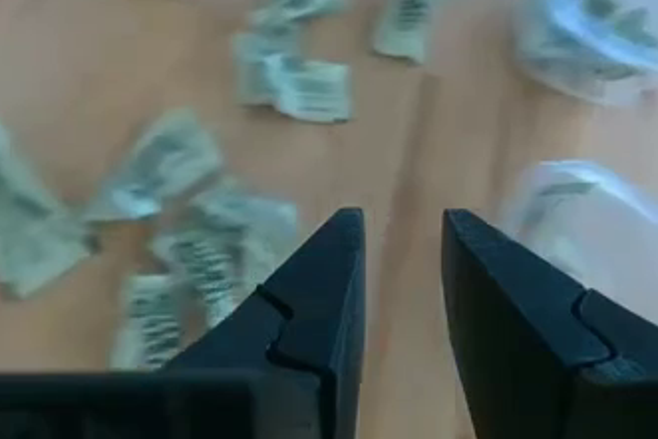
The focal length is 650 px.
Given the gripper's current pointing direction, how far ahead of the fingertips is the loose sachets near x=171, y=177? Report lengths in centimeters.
That'd be 12.1 centimeters.

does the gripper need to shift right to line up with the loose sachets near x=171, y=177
no

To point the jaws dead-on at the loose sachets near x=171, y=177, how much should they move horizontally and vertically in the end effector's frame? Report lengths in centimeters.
The gripper should go 7.9 centimeters left and 4.3 centimeters down.

